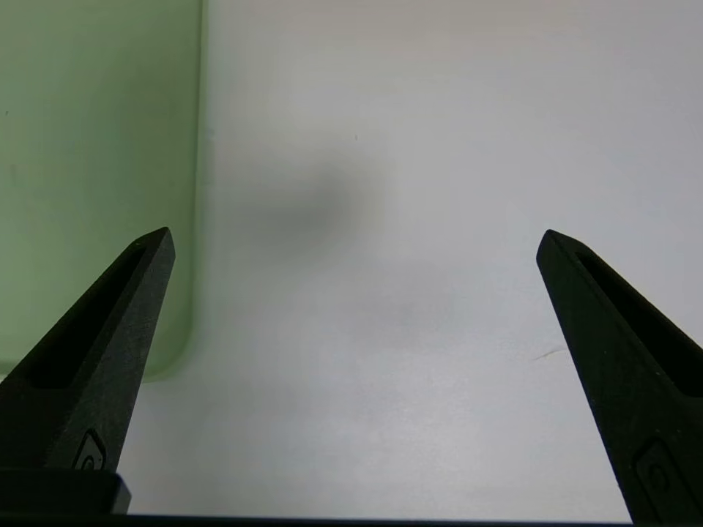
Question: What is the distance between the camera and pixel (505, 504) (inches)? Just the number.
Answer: 10.8

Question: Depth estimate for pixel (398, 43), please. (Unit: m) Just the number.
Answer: 0.274

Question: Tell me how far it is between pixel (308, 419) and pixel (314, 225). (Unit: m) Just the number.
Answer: 0.109

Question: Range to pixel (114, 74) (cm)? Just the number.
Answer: 25.8

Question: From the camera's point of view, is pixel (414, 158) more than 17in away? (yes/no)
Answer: No.

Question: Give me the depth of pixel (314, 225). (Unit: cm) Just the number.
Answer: 26.8

